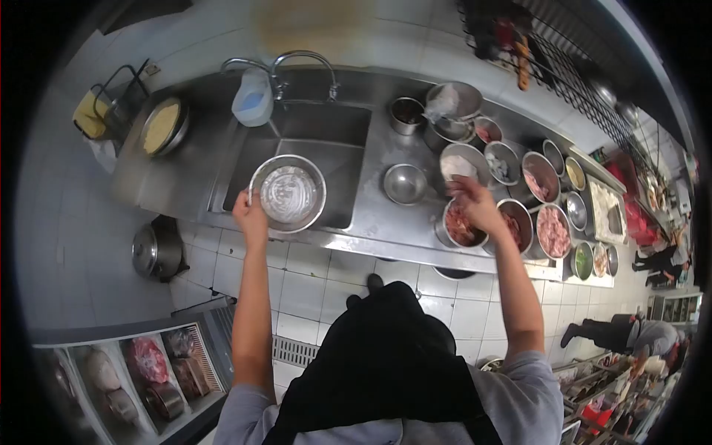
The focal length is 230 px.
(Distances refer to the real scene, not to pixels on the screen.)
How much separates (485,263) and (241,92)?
1002 millimetres

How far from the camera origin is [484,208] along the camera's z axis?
405 mm

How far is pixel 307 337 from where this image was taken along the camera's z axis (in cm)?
132.4

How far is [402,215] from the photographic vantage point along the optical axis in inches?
27.96

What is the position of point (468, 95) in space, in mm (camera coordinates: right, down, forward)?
(334, -429, 548)

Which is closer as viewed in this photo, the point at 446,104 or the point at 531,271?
the point at 446,104

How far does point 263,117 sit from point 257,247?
20.54 inches

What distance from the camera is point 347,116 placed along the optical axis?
0.99m

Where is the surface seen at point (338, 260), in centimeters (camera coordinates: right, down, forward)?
(-14.2, 16.5, 145.5)

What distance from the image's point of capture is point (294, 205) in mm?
599

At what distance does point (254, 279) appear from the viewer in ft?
1.36

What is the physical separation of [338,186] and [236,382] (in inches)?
34.68

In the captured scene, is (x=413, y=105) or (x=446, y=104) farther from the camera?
(x=413, y=105)

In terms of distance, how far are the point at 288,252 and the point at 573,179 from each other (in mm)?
1644

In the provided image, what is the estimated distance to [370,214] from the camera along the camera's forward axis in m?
0.70

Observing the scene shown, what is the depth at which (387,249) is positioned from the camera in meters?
0.66

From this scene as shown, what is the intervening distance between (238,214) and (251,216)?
0.03 metres

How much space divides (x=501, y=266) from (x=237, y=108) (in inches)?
35.15

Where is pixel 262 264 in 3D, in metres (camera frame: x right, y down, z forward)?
(-0.201, 0.062, 0.434)

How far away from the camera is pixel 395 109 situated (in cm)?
66.6
